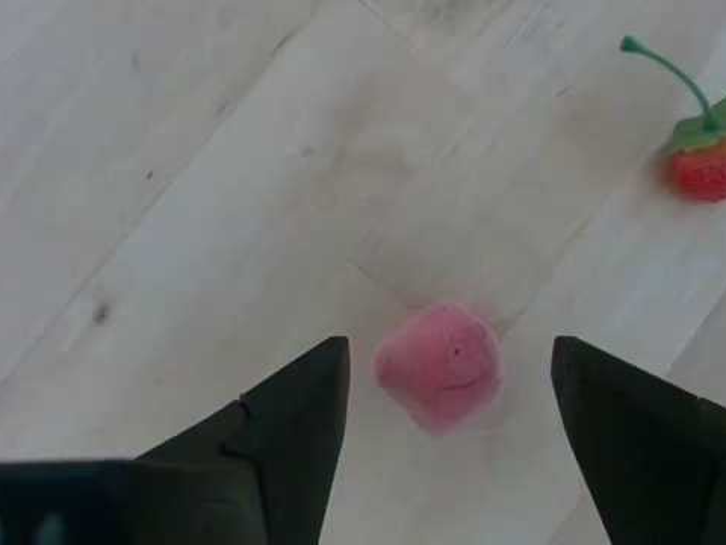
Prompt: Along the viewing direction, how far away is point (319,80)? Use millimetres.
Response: 131 mm.

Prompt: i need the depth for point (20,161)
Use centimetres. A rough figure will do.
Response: 13 cm.

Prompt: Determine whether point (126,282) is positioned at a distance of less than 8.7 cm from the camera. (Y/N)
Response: N.

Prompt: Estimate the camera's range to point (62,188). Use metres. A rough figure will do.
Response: 0.13 m.

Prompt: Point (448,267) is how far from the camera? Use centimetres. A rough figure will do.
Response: 13 cm.

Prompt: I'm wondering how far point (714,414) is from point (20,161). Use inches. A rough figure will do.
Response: 6 in.

